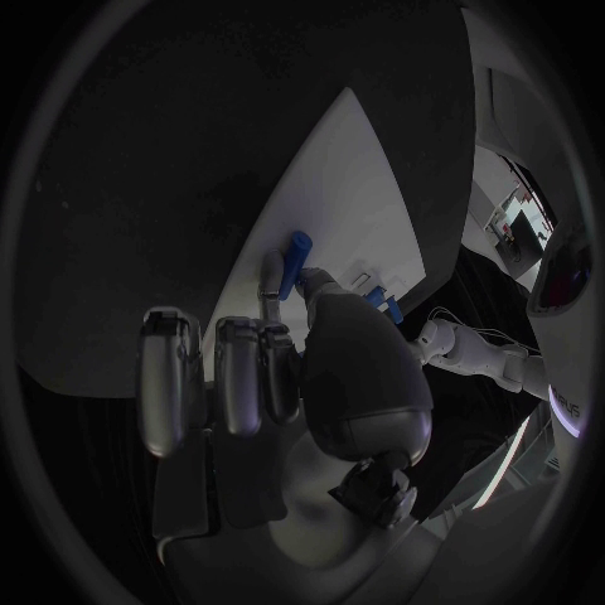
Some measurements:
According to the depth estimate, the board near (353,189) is 10.3 cm from the camera.
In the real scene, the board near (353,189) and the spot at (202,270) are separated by 11.6 cm, point to point.
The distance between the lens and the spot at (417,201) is 13.4 cm.
